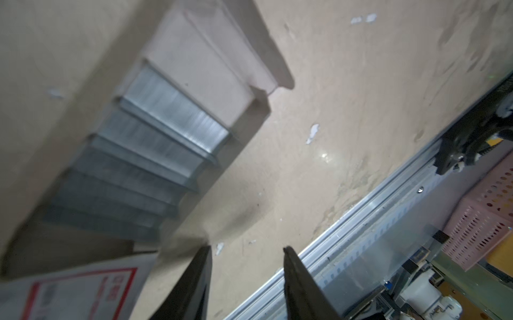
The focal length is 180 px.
Please estimate the fingertips' distance from the staples at (155, 155). Reply in plain English. I estimate 67 mm.
